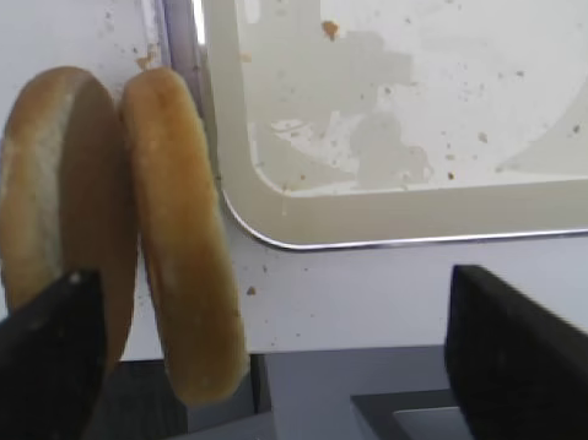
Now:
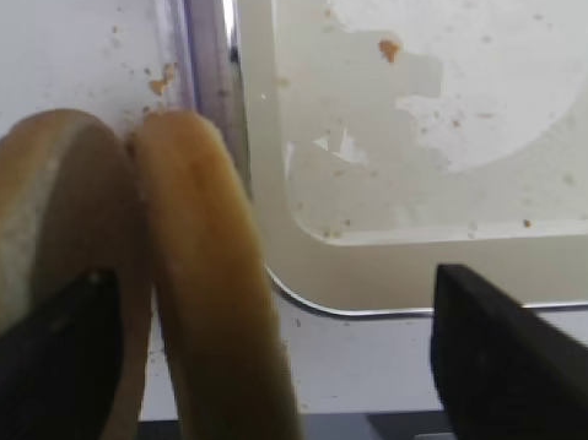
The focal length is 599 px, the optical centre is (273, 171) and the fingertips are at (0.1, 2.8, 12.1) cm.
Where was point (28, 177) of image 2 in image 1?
[53, 103]
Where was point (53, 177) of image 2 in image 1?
[70, 107]
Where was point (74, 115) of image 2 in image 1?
[80, 70]
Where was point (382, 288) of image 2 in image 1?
[331, 228]
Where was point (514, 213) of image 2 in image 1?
[441, 168]
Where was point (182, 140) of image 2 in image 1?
[153, 80]
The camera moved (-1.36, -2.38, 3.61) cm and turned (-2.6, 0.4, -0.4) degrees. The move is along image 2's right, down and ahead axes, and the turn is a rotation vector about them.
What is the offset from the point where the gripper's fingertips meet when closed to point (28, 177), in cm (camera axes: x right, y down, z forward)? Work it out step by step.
In image 1: (53, 103)
Lens distortion: small
With the camera's turn undone = (53, 103) rotated by (2.6, -0.4, 0.4) degrees = (47, 74)
Disparity in y = 74 - 177 = -103 px
Pixels from centre = 74 - 171 = -97 px
Depth = (focal length * move down - pixels from centre * move ahead) / disparity = (599 * (-2.38) - (-97) * 3.61) / (-103) = (-1425.62 - (-350.17)) / (-103) = -1075.45 / (-103) = 10.4 cm
Right of the camera = (x - centre x) * depth / focal length = (28 - 273) * 10.4 / 599 = -4.3 cm
Down from the camera = (y - centre y) * depth / focal length = (177 - 171) * 10.4 / 599 = 0.1 cm
From the fingertips = (right, down, depth) - fingertips = (-4.3, 0.1, 10.4) - (0.1, 2.8, 12.1) = (-4.4, -2.7, -1.7) cm
Between the fingers? no
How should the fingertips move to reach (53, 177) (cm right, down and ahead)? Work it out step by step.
In image 1: (70, 107)
Lens distortion: small
With the camera's turn undone = (70, 107) rotated by (2.6, -0.4, 0.4) degrees = (65, 78)
Disparity in y = 78 - 177 = -99 px
Pixels from centre = 78 - 171 = -93 px
Depth = (focal length * move down - pixels from centre * move ahead) / disparity = (599 * (-2.38) - (-93) * 3.61) / (-99) = (-1425.62 - (-335.73)) / (-99) = -1089.89 / (-99) = 11.0 cm
Right of the camera = (x - centre x) * depth / focal length = (53 - 273) * 11.0 / 599 = -4.0 cm
Down from the camera = (y - centre y) * depth / focal length = (177 - 171) * 11.0 / 599 = 0.1 cm
From the fingertips = (right, down, depth) - fingertips = (-4.0, 0.1, 11.0) - (0.1, 2.8, 12.1) = (-4.1, -2.7, -1.1) cm
Between the fingers? no
